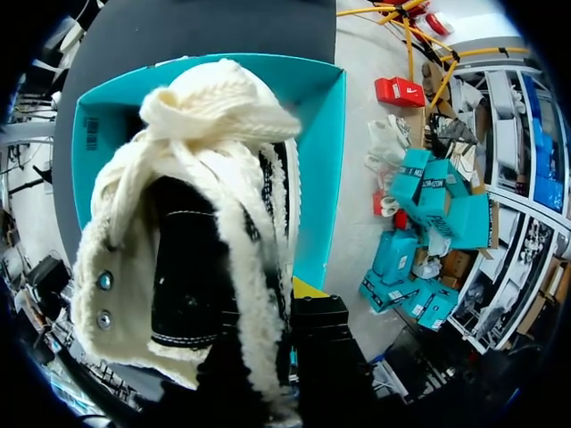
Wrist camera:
Farther one, the spot at [401, 272] or the spot at [216, 143]?
Answer:
the spot at [401, 272]
Farther one, the spot at [302, 109] or the spot at [368, 172]?
Answer:
the spot at [368, 172]
What is the true 3D distance from the spot at [401, 272] to the spot at [388, 262]?
Answer:
17.5 centimeters
If I'm looking through this camera, how far away is the spot at [388, 262]?
Answer:
124.5 centimeters
What's the depth of the spot at [401, 152] in this frame?
Answer:
113.3 centimeters
Distance, the spot at [395, 233] to the spot at [401, 152]?
Answer:
60.6 centimeters
